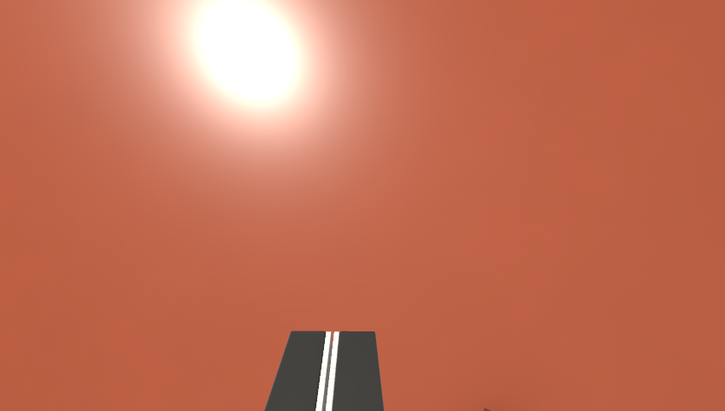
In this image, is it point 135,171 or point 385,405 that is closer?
point 385,405

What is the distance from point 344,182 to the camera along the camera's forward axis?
0.748ft

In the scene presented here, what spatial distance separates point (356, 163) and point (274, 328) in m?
0.086

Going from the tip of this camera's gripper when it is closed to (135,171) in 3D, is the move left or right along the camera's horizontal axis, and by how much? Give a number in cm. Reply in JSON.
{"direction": "left", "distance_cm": 11.0}

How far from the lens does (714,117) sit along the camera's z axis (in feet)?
0.674

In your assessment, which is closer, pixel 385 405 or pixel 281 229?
pixel 385 405

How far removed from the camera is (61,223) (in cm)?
25.0

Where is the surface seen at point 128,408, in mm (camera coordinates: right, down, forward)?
(-112, 97, 227)

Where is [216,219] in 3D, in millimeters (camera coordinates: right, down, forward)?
(-72, 7, 236)

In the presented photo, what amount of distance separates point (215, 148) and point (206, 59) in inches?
1.96

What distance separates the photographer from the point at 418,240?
0.714ft

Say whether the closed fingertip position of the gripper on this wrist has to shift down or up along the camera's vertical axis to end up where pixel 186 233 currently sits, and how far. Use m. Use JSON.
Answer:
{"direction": "up", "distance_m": 0.031}

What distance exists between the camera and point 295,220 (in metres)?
0.229

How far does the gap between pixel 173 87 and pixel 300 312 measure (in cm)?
13.6

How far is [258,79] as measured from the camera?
0.245 meters

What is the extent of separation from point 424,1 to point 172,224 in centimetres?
16.8

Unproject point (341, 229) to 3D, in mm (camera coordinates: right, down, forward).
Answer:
(-10, 11, 224)

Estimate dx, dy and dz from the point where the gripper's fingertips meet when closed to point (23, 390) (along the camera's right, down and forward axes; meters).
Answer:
(-0.161, 0.048, 0.102)

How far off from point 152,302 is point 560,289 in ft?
0.626

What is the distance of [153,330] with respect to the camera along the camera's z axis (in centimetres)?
23.1

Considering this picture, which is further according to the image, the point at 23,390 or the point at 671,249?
the point at 23,390

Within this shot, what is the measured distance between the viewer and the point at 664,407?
0.190 meters

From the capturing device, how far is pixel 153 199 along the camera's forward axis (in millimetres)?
243

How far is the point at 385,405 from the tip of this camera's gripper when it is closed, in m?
0.086

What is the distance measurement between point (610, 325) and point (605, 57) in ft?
0.391
